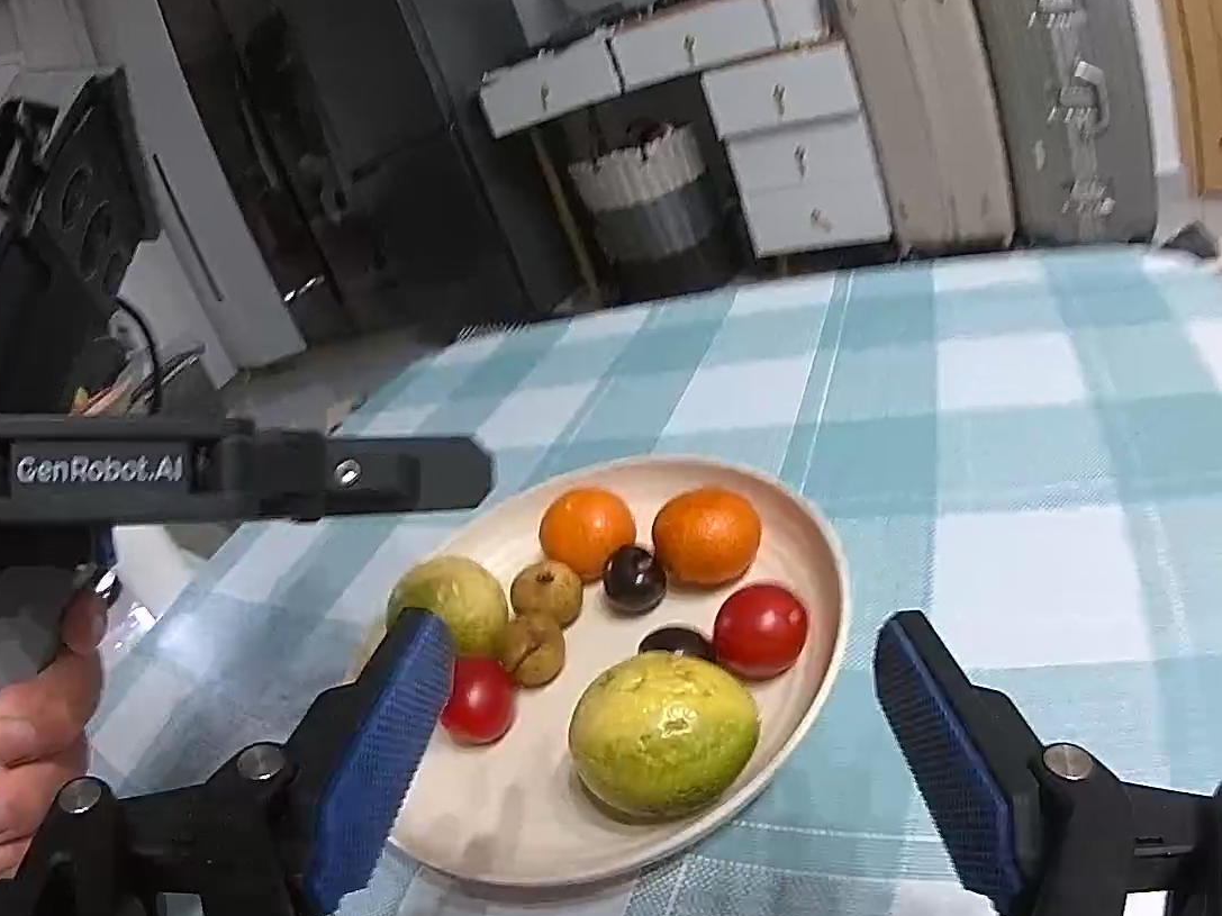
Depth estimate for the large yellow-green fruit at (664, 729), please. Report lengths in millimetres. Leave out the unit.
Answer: 170
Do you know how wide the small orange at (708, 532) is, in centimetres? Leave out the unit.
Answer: 4.0
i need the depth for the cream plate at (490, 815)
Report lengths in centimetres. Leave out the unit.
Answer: 20.7
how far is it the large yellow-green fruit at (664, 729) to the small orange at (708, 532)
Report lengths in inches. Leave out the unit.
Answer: 3.7
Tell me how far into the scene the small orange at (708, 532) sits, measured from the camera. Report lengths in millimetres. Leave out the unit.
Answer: 251
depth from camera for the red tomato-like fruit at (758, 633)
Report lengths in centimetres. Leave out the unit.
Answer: 21.2
